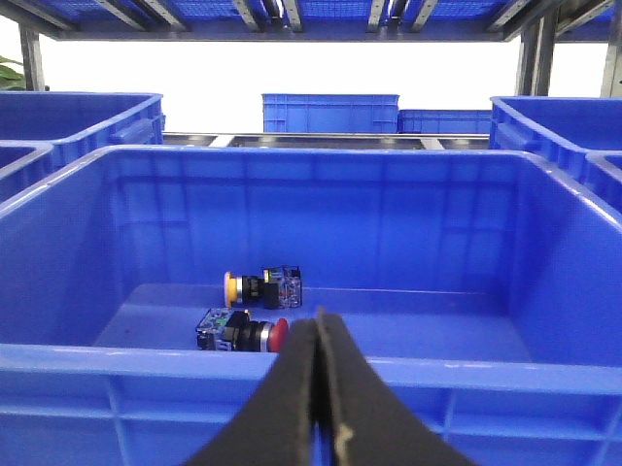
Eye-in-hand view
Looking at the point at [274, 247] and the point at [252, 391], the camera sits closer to the point at [252, 391].
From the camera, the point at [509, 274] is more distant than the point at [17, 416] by 278 mm.
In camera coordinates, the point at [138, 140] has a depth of 678 mm.
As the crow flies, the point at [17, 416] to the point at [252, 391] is 107 mm.
